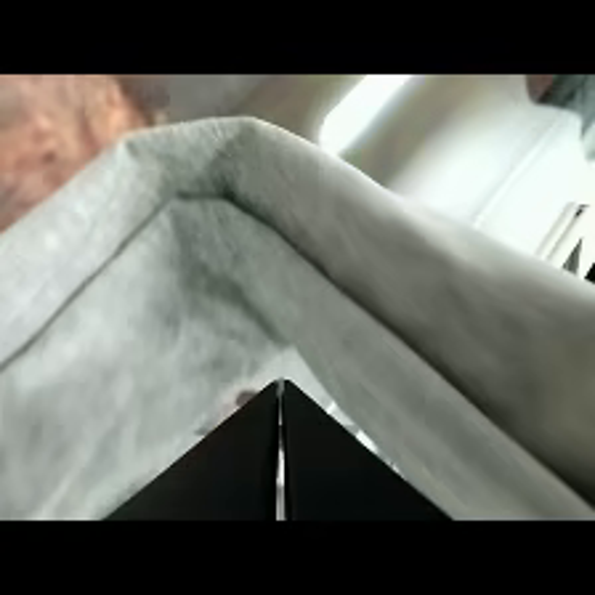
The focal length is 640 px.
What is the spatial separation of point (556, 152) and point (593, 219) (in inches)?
6.19

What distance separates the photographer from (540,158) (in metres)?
0.51

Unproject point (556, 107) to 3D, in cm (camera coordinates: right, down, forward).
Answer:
(21.5, -15.5, 49.1)

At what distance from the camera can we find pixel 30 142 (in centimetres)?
17.8

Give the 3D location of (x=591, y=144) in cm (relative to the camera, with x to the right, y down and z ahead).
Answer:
(29.0, -15.1, 59.0)

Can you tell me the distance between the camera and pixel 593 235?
26.79 inches

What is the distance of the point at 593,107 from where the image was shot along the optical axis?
1.806 feet

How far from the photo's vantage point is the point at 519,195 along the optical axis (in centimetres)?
50.3

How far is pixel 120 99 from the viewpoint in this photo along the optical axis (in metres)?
0.19

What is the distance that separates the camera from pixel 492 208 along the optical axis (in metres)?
0.47

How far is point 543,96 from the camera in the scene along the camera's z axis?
462 millimetres

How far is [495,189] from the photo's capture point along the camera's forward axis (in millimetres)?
460

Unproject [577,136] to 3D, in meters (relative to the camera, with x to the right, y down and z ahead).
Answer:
(0.262, -0.150, 0.558)
